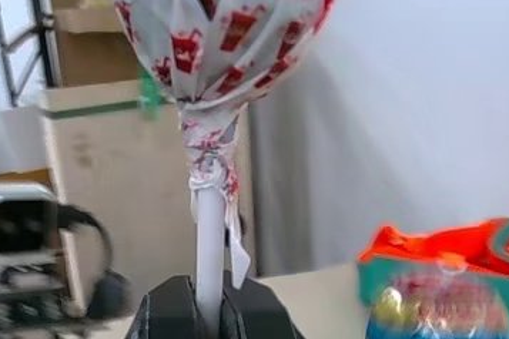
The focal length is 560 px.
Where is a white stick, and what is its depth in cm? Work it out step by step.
Location: (208, 200)
Endpoints: (209, 336), (211, 188)
Apparent size = √((211 − 209)² + (336 − 188)²) = 148 px
True size ≈ 2.3 cm
Distance from the camera = focal length × true size / apparent size = 560 × 2.3 / 148 = 8.7 cm
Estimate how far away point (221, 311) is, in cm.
8.4
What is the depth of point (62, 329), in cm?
36.6
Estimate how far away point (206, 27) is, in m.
0.084
